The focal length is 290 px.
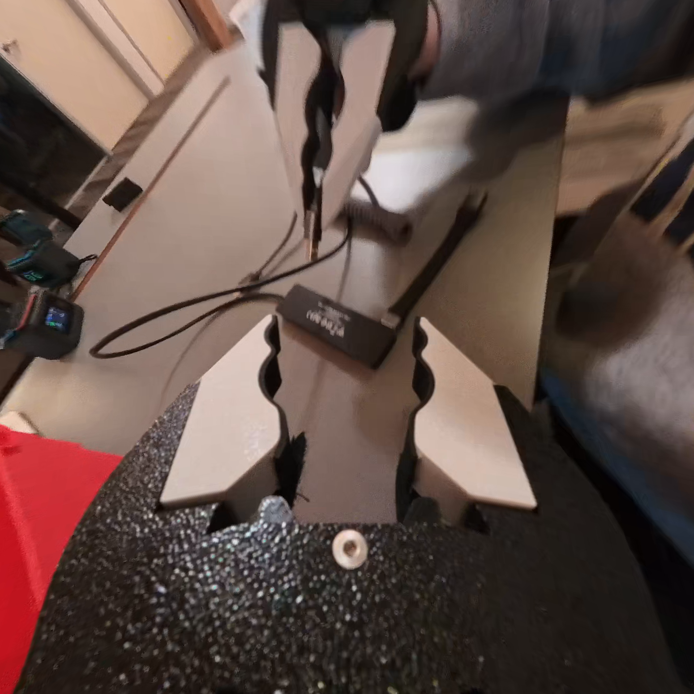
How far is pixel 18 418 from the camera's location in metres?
0.347

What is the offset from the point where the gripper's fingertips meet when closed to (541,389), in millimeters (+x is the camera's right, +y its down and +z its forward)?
(170, 52, 103)

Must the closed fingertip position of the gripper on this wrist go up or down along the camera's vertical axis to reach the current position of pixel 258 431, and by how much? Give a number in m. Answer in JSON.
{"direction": "down", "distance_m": 0.037}

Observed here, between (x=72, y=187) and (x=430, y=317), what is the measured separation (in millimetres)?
4391

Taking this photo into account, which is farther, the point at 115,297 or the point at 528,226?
the point at 115,297

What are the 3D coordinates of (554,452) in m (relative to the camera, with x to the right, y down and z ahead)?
(0.050, 0.026, 0.071)

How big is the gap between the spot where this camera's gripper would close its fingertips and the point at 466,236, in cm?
13.6

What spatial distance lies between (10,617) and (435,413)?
0.352 meters

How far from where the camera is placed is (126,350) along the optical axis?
1.079 ft

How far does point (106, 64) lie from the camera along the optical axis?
10.249 feet

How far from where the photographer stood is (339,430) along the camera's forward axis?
0.196 m

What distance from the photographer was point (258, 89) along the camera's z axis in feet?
1.672

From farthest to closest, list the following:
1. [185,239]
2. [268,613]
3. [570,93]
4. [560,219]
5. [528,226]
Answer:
1. [185,239]
2. [560,219]
3. [570,93]
4. [528,226]
5. [268,613]

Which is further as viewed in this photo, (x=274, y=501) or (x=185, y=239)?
(x=185, y=239)

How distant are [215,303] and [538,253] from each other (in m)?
0.289

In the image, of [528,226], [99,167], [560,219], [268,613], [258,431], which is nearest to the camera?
[268,613]

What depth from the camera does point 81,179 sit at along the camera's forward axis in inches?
121.89

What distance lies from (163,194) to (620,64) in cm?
55.7

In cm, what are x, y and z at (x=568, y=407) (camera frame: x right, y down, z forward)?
(16.9, 4.7, 22.3)

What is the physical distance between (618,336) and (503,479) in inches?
7.11

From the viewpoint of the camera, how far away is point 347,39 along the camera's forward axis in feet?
0.534

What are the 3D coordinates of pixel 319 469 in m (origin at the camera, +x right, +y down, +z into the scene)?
(-0.018, 0.080, 0.191)

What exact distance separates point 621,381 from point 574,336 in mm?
54

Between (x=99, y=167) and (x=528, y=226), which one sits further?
(x=99, y=167)

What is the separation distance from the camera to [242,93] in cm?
53.1

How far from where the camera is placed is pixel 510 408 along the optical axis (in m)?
0.083

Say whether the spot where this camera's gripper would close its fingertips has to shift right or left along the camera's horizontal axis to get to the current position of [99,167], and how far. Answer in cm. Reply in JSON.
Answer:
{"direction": "left", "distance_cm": 270.8}
